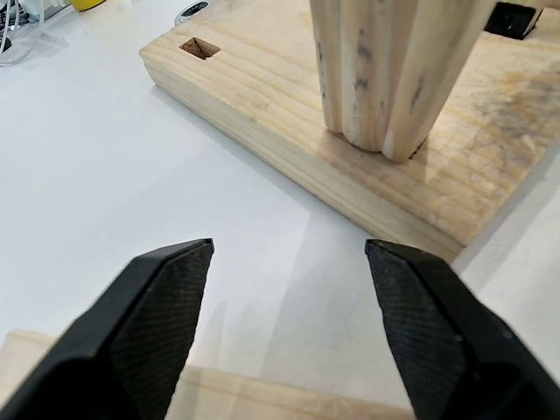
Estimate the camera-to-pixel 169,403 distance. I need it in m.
Somewhere near 0.070 m.
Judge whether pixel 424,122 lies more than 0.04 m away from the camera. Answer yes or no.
yes
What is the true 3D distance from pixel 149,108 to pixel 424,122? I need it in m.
My estimate is 0.201 m.
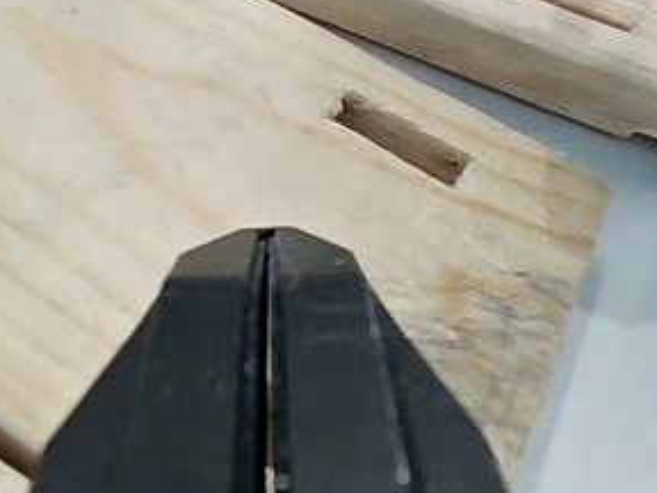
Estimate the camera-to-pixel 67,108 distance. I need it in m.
Somewhere near 0.149 m.
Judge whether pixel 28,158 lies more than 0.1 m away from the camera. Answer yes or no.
yes
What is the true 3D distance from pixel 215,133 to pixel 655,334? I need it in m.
My estimate is 0.127 m.
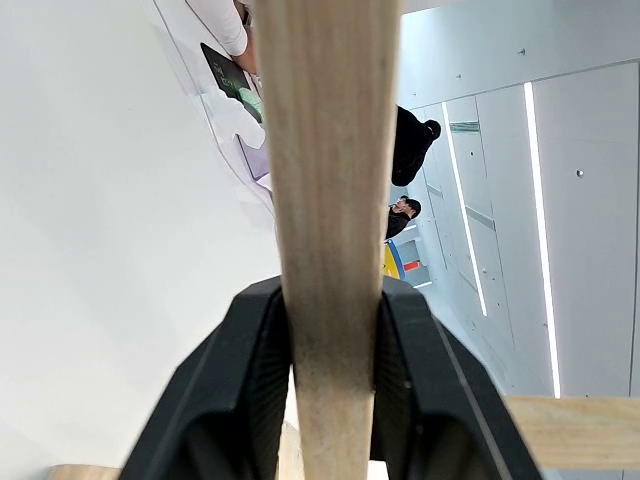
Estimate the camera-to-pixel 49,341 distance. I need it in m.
Somewhere near 0.140 m.
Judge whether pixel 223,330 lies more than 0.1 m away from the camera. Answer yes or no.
no
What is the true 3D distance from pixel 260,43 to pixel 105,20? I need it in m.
My estimate is 0.327 m.
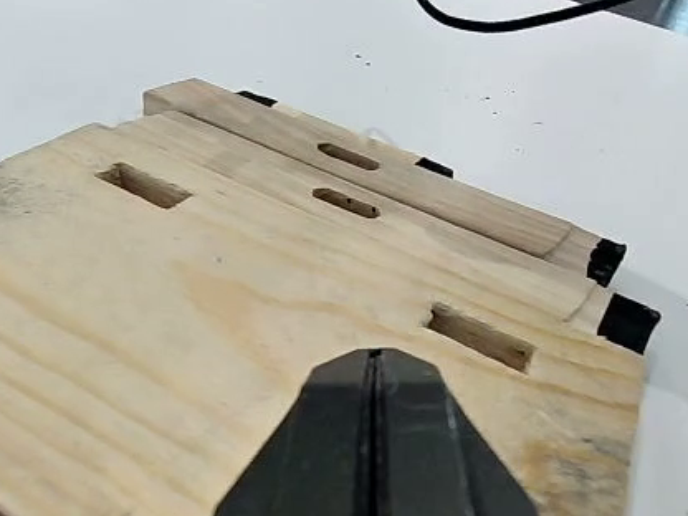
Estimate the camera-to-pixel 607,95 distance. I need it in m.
Somewhere near 0.420 m.
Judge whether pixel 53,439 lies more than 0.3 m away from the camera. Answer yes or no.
no
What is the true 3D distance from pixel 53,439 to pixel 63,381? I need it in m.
My estimate is 0.017 m.
